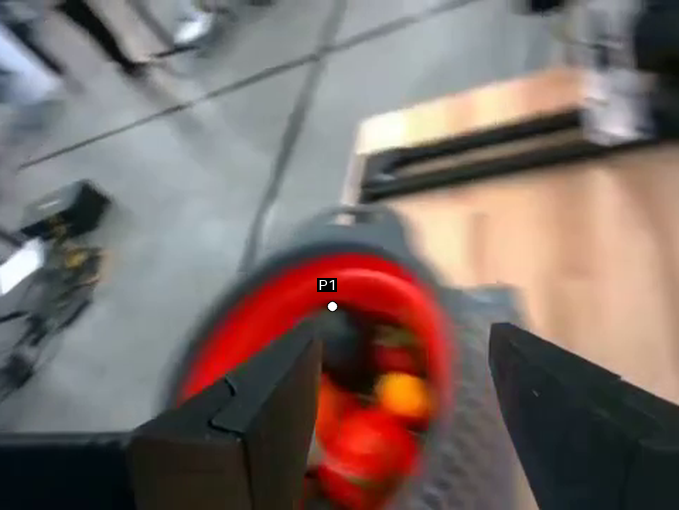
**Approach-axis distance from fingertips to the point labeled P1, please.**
7.0 inches.

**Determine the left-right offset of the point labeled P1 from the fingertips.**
Left by 1.3 inches.

